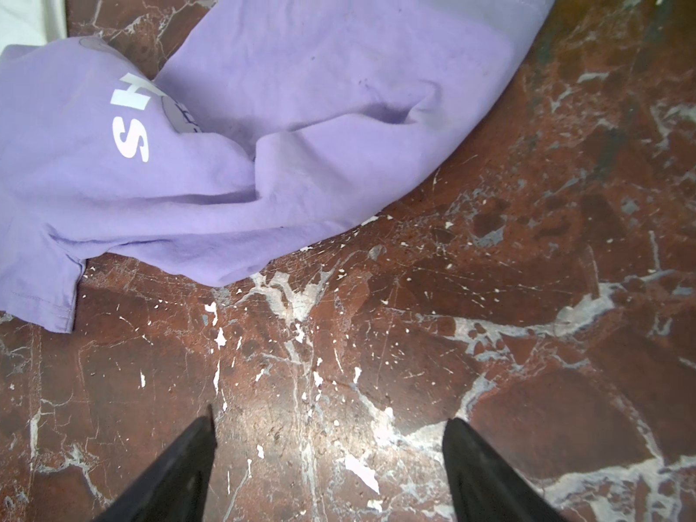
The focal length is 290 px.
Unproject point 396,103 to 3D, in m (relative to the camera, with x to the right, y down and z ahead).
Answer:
(0.032, -0.100, 0.204)

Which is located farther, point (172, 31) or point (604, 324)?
point (172, 31)

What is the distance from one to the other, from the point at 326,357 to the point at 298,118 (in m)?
0.165

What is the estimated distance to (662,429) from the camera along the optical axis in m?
0.166

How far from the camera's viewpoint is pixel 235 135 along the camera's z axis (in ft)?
0.762

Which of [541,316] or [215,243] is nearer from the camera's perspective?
[541,316]

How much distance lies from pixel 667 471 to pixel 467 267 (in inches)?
5.28

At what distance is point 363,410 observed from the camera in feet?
0.643

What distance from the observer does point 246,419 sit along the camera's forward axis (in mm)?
212

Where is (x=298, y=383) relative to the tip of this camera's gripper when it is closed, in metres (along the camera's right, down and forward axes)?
(-0.027, 0.030, 0.112)

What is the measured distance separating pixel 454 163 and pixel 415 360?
0.397 feet

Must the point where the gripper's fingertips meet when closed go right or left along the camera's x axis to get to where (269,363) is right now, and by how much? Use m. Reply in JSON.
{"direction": "left", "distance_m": 0.050}

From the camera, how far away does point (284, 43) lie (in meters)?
0.227

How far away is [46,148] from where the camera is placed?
225 mm

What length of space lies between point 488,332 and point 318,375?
4.42 inches

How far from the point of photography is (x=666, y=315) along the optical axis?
16.9 cm

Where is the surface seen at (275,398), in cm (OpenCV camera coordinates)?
(-5.4, 9.3, 20.9)

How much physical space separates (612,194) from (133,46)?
39.0 centimetres

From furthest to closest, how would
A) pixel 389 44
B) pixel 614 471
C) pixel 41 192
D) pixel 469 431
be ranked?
pixel 41 192, pixel 389 44, pixel 614 471, pixel 469 431

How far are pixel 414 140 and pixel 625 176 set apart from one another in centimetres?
11.6

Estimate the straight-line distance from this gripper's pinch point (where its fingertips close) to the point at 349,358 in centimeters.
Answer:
10.8

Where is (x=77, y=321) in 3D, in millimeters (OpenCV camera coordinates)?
(-253, 53, 254)

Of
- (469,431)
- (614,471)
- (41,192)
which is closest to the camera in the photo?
(469,431)

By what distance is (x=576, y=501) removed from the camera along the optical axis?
6.70 inches

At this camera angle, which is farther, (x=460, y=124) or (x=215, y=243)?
(x=215, y=243)

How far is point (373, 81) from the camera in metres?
0.209

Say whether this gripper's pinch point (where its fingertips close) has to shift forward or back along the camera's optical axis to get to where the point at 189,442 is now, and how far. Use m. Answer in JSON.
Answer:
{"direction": "back", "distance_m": 0.017}
